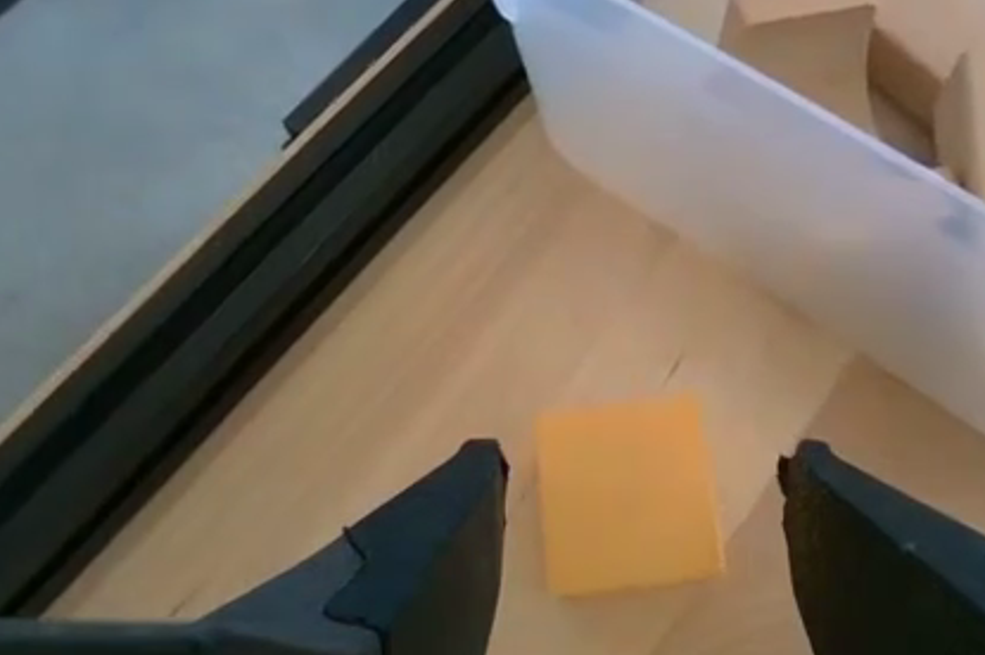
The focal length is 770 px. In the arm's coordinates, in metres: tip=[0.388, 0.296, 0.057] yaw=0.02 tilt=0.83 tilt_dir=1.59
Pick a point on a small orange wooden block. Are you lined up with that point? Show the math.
Small orange wooden block: at (625, 459)
Where the gripper would land, going straight down: (629, 536)
Error right in the picture ≈ -0.001 m
Error up in the picture ≈ 0.014 m
Picture right, in the arm's axes = (cos(yaw), sin(yaw)) = (cos(0.02), sin(0.02)) = (1.000, 0.020)
Picture up, in the arm's axes = (-sin(yaw), cos(yaw)) = (-0.020, 1.000)
Move = error right · picture right + error up · picture up = -0.001 · (1.000, 0.020) + 0.014 · (-0.020, 1.000) = (-0.001, 0.014) m
Target = tip + move = (0.388, 0.296) + (-0.001, 0.014) = (0.387, 0.310) m
Length of the move = √((-0.001)² + 0.014²) = 0.014 m
Lined up (within 0.02 m)? 0.014 < 0.02, so yes
